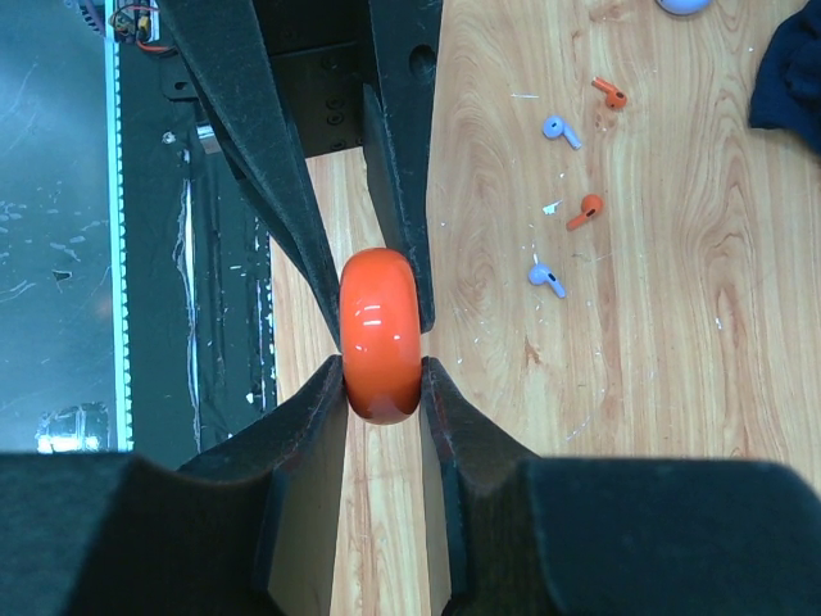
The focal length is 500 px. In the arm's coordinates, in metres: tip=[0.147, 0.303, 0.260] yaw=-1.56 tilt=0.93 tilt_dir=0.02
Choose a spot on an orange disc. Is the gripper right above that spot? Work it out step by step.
Orange disc: at (377, 294)
Spot straight below the gripper: (385, 370)
Gap right in the image ≈ -0.001 m
Gap up in the image ≈ 0.020 m
Image right, in the arm's axes = (cos(yaw), sin(yaw)) = (cos(-1.56), sin(-1.56)) = (0.011, -1.000)
Image up, in the arm's axes = (-sin(yaw), cos(yaw)) = (1.000, 0.011)
Move = gap right × image right + gap up × image up = -0.001 × (0.011, -1.000) + 0.020 × (1.000, 0.011) = (0.020, 0.001) m
Goal = tip + move = (0.147, 0.303) + (0.020, 0.001) = (0.167, 0.304) m
Distance to move = √(0.020² + 0.001²) = 0.02002 m
Lined up (within 0.02 m)? 0.02002 ≥ 0.02, so no
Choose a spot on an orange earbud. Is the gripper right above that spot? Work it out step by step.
Orange earbud: at (592, 204)
Spot straight below the gripper: (385, 370)
Gap right in the image ≈ 0.149 m
Gap up in the image ≈ 0.113 m
Image right, in the arm's axes = (cos(yaw), sin(yaw)) = (cos(-1.56), sin(-1.56)) = (0.011, -1.000)
Image up, in the arm's axes = (-sin(yaw), cos(yaw)) = (1.000, 0.011)
Move = gap right × image right + gap up × image up = 0.149 × (0.011, -1.000) + 0.113 × (1.000, 0.011) = (0.115, -0.148) m
Goal = tip + move = (0.147, 0.303) + (0.115, -0.148) = (0.262, 0.155) m
Distance to move = √(0.115² + (-0.148)²) = 0.187 m
Lined up (within 0.02 m)? 0.187 ≥ 0.02, so no
